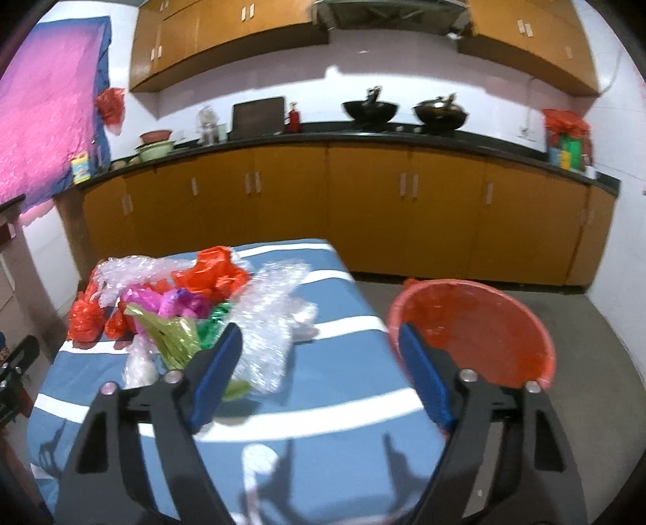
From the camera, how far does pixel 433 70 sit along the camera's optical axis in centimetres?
113.8

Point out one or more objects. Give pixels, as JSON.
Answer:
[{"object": "colourful boxes", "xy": [567, 151]}]

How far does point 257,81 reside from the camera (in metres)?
1.417

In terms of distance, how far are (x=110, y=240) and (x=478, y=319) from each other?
1662 mm

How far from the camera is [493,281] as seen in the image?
3.946 ft

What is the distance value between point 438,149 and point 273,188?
81.7cm

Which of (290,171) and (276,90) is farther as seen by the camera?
(276,90)

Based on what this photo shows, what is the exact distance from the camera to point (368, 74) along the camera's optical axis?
1267 mm

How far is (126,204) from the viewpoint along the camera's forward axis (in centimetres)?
110.7

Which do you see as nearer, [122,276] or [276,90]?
[122,276]

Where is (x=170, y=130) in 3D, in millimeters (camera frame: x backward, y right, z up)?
(-1576, -1268, 1118)

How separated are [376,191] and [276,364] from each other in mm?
1023

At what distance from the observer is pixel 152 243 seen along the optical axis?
136.3cm

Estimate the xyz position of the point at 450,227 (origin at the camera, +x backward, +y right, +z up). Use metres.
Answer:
(-1.090, 0.632, 0.176)

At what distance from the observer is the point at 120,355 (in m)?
0.257

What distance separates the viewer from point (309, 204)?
1200 millimetres

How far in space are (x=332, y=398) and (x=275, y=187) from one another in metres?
1.118

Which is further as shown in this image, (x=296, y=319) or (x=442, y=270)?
(x=442, y=270)
